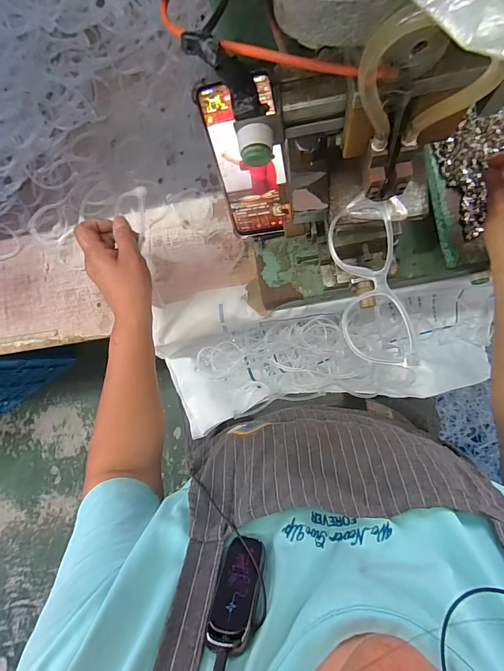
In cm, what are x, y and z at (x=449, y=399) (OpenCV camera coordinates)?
(57.0, 18.5, 101.8)

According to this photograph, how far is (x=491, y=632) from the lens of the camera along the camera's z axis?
0.18m

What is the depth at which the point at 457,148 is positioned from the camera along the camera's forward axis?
0.39 meters

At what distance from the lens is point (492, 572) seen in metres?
0.21

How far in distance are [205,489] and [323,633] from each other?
12.8cm

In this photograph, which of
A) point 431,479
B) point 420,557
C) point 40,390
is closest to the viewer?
point 420,557

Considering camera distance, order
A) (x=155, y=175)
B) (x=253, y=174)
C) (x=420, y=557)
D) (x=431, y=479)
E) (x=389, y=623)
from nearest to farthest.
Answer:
(x=389, y=623) < (x=420, y=557) < (x=431, y=479) < (x=253, y=174) < (x=155, y=175)

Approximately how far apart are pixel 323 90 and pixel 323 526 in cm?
29.0

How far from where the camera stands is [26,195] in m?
0.55

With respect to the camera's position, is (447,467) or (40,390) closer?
(447,467)

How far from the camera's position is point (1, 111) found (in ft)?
1.40

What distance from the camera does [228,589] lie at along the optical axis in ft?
0.70

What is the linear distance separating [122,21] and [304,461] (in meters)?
0.57

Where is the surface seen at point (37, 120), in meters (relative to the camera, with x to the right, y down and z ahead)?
(-0.274, -0.276, 0.453)

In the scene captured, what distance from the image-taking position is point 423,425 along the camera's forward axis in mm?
552

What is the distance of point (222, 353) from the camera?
23.89 inches

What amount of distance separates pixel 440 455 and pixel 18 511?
1596mm

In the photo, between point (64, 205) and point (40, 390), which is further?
point (40, 390)

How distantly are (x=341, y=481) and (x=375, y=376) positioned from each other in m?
0.29

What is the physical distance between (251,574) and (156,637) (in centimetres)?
6.1

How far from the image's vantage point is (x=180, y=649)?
0.19 m

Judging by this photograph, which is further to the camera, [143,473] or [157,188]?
[157,188]

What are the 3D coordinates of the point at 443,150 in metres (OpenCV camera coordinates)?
(0.210, -0.203, 0.387)
